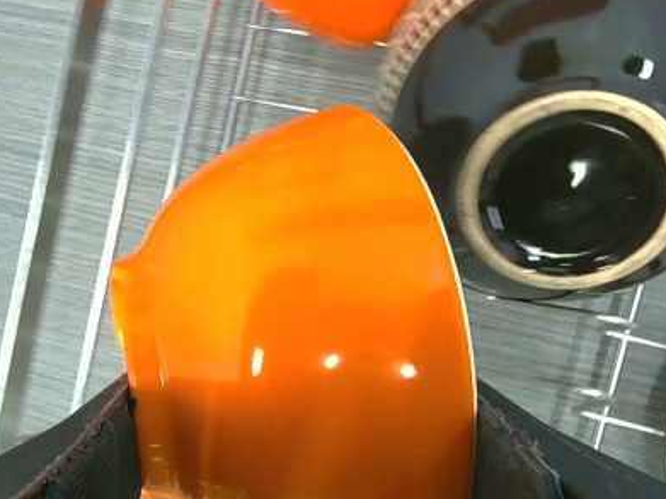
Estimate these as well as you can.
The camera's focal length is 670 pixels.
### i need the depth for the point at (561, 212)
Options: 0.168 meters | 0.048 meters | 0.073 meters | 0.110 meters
0.168 meters

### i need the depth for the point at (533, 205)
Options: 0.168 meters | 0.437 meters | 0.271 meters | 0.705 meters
0.168 meters

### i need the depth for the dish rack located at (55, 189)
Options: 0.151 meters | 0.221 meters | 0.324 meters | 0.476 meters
0.324 meters

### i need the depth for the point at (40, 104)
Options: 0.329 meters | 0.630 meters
0.329 meters

